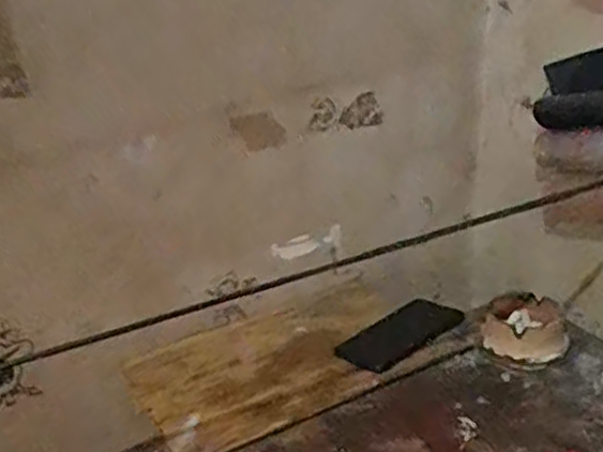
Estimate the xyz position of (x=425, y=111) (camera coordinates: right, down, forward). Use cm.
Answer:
(16.7, -15.4, 98.2)

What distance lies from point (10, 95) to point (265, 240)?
36.7 centimetres

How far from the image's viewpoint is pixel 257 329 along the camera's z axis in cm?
93.9

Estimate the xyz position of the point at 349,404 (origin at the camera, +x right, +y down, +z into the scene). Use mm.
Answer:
(51, 188, 767)

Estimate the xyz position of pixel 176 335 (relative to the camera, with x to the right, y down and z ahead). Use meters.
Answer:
(-0.156, 0.136, 0.898)

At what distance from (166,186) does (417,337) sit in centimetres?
35.0

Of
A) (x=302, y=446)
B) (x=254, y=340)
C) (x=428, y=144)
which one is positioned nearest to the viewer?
(x=302, y=446)

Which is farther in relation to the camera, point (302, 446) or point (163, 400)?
point (163, 400)

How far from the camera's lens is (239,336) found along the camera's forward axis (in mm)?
919

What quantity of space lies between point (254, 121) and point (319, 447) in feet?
1.275

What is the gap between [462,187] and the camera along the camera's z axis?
3.434 ft

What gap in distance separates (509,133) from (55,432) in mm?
713

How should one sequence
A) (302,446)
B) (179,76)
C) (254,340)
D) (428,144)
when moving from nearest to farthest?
1. (302,446)
2. (179,76)
3. (254,340)
4. (428,144)

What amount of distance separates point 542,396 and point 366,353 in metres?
0.193

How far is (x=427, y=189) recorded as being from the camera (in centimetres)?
103.9

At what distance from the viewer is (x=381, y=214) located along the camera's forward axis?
1.037m

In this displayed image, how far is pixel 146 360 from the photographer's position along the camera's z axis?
89.0 centimetres

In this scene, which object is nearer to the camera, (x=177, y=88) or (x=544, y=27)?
(x=177, y=88)

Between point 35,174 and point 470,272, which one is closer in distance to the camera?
point 35,174

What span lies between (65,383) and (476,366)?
47.7 centimetres

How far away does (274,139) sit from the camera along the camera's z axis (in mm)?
898

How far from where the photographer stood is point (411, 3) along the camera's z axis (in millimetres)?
931

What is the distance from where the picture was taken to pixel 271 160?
0.912 m
